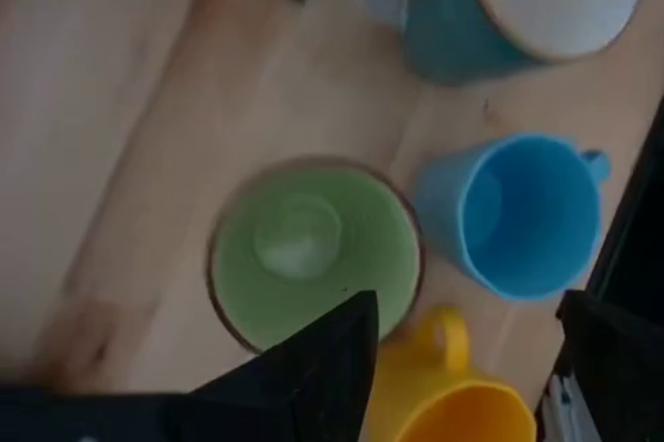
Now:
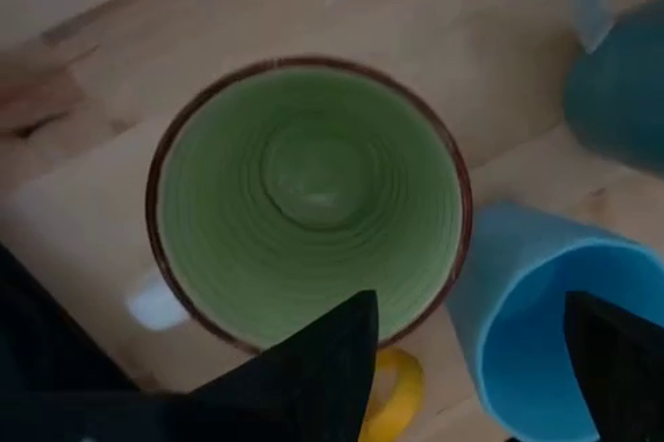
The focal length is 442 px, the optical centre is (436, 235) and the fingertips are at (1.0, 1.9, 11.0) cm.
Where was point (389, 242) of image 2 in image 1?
[374, 253]
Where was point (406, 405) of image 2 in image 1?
[462, 340]
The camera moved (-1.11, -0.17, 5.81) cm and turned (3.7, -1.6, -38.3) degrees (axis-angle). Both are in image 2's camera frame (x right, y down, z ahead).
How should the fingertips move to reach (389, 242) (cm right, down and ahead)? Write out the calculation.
Match in image 1: (374, 253)
Lens distortion: small
Without the rotation = (374, 253) rotated by (-3.7, 1.6, 38.3) degrees = (379, 241)
Shift in x = 379 − 389 = -10 px
Pixels from centre = 379 − 436 = -57 px
Depth = (focal length × move right − pixels from centre × move ahead) / shift = (442 × (-1.11) − (-57) × 5.81) / (-10) = (-490.62 − (-331.17)) / (-10) = -159.45 / (-10) = 15.9 cm
Right of the camera = (x − centre x) × depth / focal length = (389 − 436) × 15.9 / 442 = -1.7 cm
Down from the camera = (y − centre y) × depth / focal length = (242 − 235) × 15.9 / 442 = 0.3 cm
From the fingertips = (right, down, depth) − fingertips = (-1.7, 0.3, 15.9) − (1.0, 1.9, 11.0) = (-2.7, -1.6, 4.9) cm
Would the fingertips close on that exact spot? no
